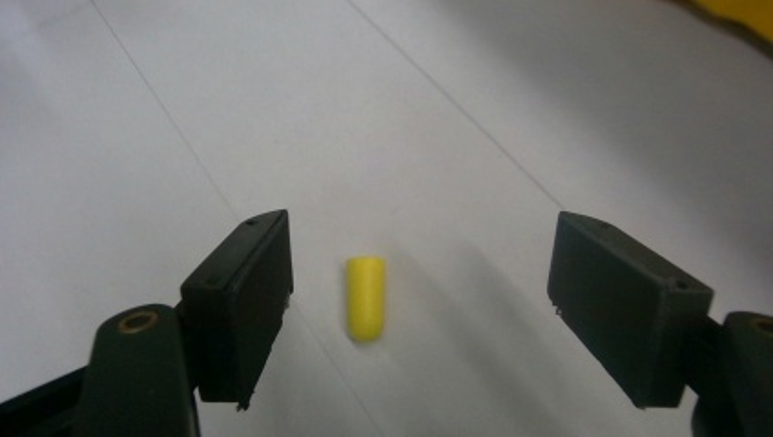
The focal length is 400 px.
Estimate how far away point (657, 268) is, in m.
0.068
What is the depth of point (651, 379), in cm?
6.7
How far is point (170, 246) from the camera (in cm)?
13.8
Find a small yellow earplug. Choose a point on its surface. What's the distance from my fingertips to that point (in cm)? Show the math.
Where the fingertips would meet: pixel (417, 241), depth ≈ 11.2 cm
Small yellow earplug: pixel (365, 268), depth ≈ 12.0 cm
Ahead = object depth − fingertip depth = 12.0 − 11.2 = 0.8 cm
Right of the fingertips ≈ -1.5 cm
Down from the fingertips ≈ 0.9 cm
Total distance = √(ahead² + right² + down²) = √(0.8² + (-1.5)² + 0.9²) = 1.9 cm
